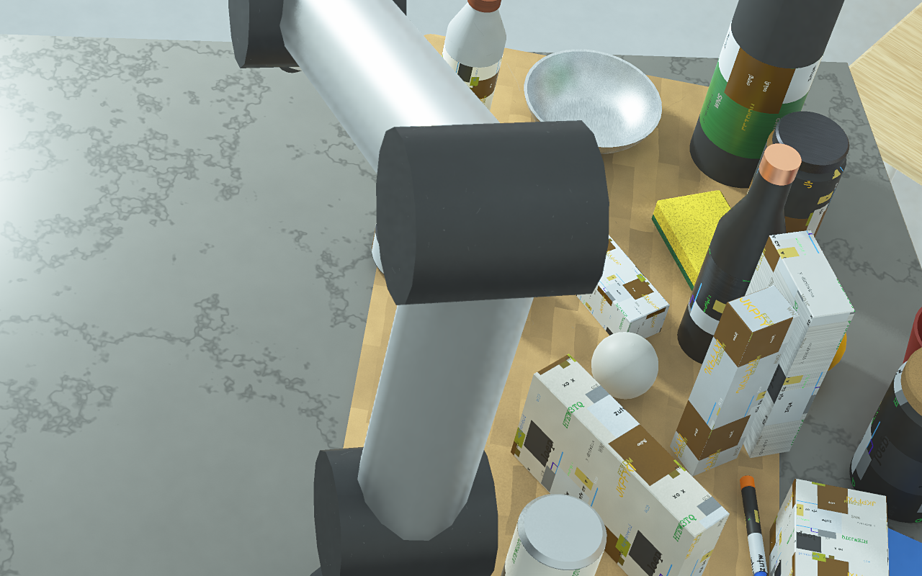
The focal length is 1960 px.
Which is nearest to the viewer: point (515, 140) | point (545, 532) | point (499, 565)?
point (515, 140)

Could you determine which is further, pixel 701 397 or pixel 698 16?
pixel 698 16

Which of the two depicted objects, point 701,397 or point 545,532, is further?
point 701,397

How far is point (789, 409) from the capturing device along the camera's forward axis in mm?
1609

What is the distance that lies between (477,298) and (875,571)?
56.9cm

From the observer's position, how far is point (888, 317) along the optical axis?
5.864ft

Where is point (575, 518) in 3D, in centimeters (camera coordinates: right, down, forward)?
(8.3, 16.8, 143.2)

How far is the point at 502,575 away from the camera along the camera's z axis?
4.828ft

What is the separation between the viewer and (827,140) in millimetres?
1736

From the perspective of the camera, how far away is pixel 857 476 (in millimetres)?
1634

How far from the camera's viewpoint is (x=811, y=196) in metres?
1.741

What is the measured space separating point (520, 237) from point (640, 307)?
2.162ft

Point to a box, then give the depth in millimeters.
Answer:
[616, 474], 1505 millimeters

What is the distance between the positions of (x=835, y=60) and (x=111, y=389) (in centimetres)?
206.9

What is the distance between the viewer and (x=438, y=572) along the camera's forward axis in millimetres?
1318

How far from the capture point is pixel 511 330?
3.709 ft

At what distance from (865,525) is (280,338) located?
50.6 cm

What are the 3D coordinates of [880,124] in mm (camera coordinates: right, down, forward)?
(553, -216, 2590)
